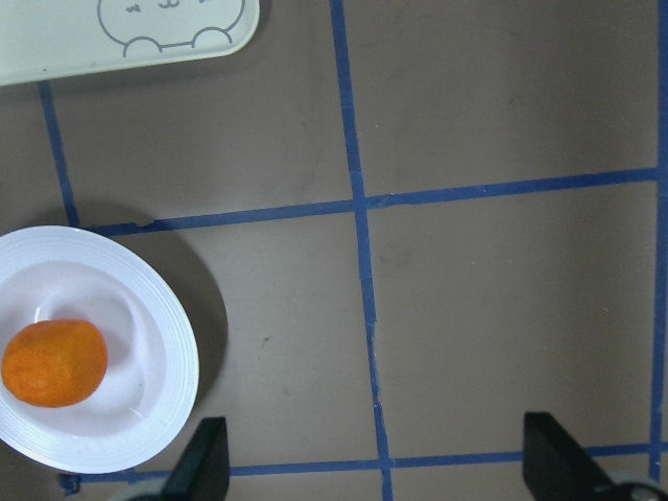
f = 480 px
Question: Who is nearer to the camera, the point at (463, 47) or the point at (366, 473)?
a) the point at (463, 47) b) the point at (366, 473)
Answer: a)

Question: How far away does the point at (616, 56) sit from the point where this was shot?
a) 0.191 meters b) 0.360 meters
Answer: b)

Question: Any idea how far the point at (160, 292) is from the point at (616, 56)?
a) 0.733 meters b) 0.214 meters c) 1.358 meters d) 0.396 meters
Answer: d)

